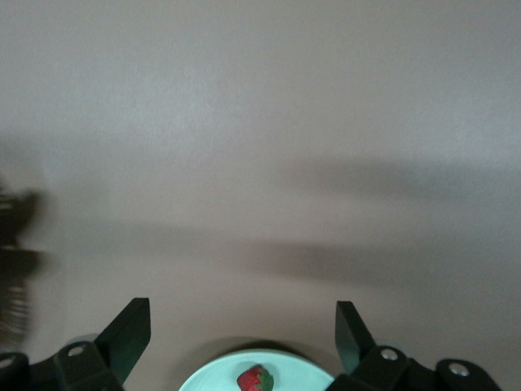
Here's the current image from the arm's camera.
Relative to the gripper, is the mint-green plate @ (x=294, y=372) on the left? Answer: No.
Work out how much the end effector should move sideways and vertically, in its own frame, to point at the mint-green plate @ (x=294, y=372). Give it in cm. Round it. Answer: Aligning the claw with the mint-green plate @ (x=294, y=372) in the tool frame takes 4 cm to the right and 13 cm down.
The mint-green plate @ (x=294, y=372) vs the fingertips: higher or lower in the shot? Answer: In the shot, the mint-green plate @ (x=294, y=372) appears lower than the fingertips.
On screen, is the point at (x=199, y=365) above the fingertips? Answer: No.
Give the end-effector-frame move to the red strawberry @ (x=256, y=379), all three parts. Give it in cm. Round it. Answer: 0 cm to the right, 12 cm down and 13 cm forward, gripper frame.
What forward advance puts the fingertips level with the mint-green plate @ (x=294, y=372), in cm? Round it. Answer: That'd be 14 cm.
